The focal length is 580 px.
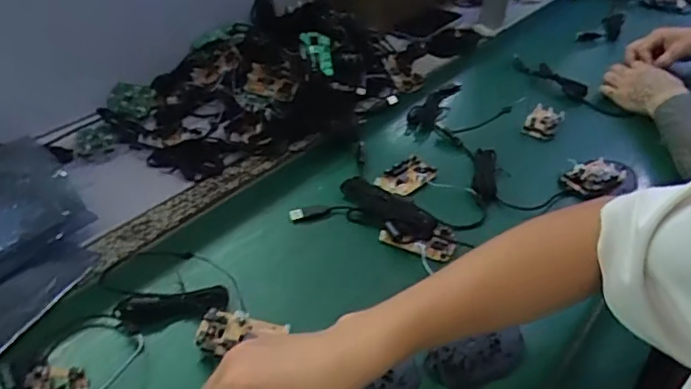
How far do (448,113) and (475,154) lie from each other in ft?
0.371

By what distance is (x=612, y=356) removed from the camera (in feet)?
1.733

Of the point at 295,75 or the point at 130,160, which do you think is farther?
the point at 295,75

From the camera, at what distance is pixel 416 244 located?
635 mm

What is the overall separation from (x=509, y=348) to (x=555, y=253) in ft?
0.430

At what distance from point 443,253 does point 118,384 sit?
1.134 feet

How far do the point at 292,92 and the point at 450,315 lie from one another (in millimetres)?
526

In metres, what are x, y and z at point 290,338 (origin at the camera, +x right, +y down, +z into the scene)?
(-0.041, 0.107, 0.431)

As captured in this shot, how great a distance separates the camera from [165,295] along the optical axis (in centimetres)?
56.7

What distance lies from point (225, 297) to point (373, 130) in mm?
357

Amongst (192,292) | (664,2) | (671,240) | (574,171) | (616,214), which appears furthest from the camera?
(664,2)

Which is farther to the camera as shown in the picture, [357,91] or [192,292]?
[357,91]

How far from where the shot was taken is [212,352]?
51.5cm

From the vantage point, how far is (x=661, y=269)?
0.391 meters

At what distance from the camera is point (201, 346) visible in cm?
51.3

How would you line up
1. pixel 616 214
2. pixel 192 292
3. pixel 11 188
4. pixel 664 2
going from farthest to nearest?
pixel 664 2, pixel 11 188, pixel 192 292, pixel 616 214

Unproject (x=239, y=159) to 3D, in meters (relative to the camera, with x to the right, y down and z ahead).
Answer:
(-0.143, -0.047, 0.774)

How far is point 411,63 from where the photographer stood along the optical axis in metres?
0.992

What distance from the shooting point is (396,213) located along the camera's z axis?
0.658m

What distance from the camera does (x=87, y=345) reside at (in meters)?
0.522

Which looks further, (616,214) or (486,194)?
(486,194)

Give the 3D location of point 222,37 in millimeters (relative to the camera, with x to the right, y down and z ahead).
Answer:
(-220, -280, 1028)

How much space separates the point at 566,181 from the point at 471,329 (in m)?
0.362
